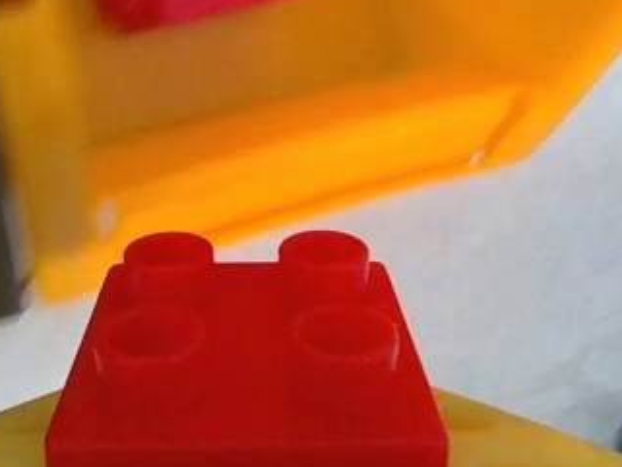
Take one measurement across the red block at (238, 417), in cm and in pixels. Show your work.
True span ≈ 2.8 cm
Opposite edges: (55, 417), (438, 417)
Span in pixels = 438 − 55 = 383 px
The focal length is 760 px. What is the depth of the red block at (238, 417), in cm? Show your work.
Depth = focal length × true span / span in pixels = 760 × 2.8 / 383 = 5.6 cm
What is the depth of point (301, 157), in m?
0.146
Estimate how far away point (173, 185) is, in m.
0.136
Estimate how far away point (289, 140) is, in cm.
14.6
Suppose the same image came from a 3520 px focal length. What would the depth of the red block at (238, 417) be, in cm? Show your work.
Depth = focal length × true span / span in pixels = 3520 × 2.8 / 383 = 25.7 cm
